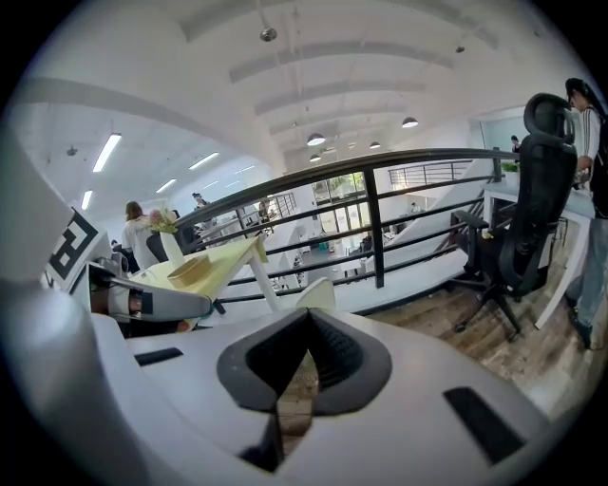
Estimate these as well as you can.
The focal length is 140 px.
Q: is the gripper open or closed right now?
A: it looks mostly closed, with the black finger tips meeting and just a narrow gap behind them.
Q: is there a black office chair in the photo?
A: yes, there's a black office chair on the right side.
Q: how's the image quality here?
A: it's bright but a bit soft, with strong fisheye distortion and dark corners.
Q: Find the distance between pixel column 422, row 291 and the camera. Use metres. No need to be exact.
A: 0.85m.
Q: Quick one: depth of the spot at column 318, row 292, in metres? No need to be exact.
A: 0.47m.
